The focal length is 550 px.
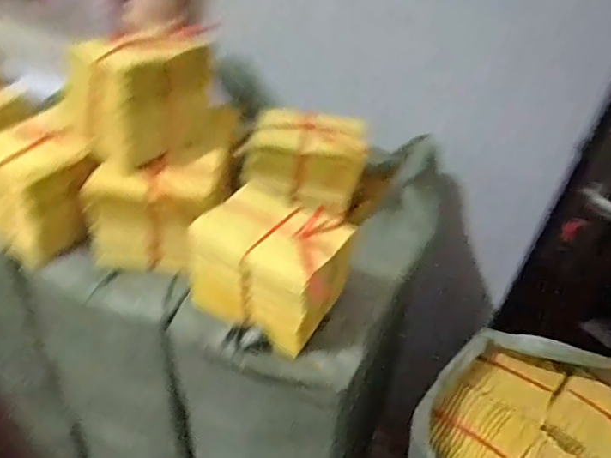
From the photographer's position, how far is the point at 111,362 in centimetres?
78.4

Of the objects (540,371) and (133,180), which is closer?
(133,180)

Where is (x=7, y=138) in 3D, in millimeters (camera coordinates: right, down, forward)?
(-405, -123, 723)

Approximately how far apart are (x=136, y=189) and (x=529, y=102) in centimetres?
55.7

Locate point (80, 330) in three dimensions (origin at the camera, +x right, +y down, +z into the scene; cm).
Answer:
(-32.2, 14.5, 76.6)

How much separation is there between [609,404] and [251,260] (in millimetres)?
541

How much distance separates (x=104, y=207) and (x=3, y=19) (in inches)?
38.80

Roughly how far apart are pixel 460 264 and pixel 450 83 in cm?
36.3

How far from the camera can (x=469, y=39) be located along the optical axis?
26.00 inches

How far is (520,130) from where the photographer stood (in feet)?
2.981

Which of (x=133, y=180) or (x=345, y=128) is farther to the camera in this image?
(x=345, y=128)

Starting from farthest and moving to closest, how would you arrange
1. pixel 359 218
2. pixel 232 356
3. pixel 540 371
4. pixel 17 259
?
pixel 359 218 > pixel 540 371 > pixel 17 259 > pixel 232 356

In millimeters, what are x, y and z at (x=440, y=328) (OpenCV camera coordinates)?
(264, 194, 1085)

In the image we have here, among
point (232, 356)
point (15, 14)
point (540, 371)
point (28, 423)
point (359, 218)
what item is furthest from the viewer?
point (15, 14)

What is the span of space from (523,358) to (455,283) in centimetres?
28.2

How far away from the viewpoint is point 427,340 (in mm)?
1083

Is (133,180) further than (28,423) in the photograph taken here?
No

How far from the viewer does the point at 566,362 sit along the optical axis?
30.51 inches

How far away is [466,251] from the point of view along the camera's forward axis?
107.0 cm

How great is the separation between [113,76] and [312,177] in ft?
0.996

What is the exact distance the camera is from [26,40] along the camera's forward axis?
52.83 inches

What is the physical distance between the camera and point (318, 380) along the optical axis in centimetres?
63.9

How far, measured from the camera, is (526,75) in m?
0.700
